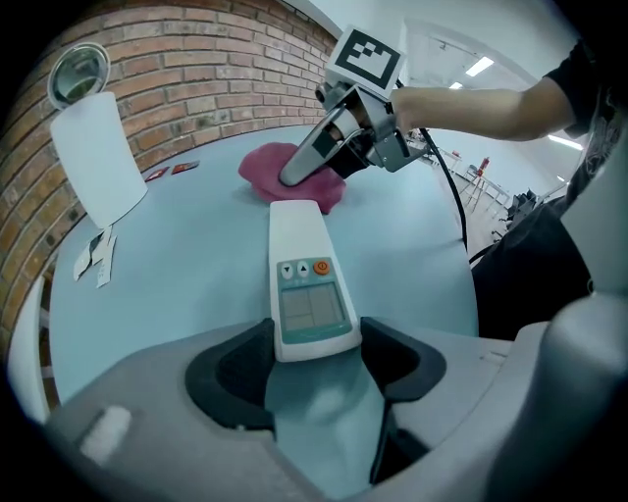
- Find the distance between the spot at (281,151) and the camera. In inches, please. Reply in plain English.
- The range from the camera to the spot at (281,151) is 6.3 in.
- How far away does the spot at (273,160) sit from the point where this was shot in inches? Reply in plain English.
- Measured from the camera, the spot at (273,160) is 6.3 in away.
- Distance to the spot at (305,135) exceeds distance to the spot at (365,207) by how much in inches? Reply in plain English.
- In this image, the spot at (305,135) is behind the spot at (365,207) by roughly 12.7 in.
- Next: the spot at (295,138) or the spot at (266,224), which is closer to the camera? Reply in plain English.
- The nearer to the camera, of the spot at (295,138) and the spot at (266,224), is the spot at (266,224).
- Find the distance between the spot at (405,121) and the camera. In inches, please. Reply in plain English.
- The spot at (405,121) has a depth from the camera of 5.0 in.
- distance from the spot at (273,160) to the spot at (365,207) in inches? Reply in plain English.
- The segment joining the spot at (273,160) and the spot at (365,207) has a length of 5.5 in.
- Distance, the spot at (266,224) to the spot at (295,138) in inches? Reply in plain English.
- The straight-line distance between the spot at (266,224) and the spot at (295,138) is 19.0 in.
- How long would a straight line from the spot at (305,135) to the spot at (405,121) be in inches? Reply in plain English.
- Taking depth into account, the spot at (305,135) and the spot at (405,121) are 20.8 in apart.
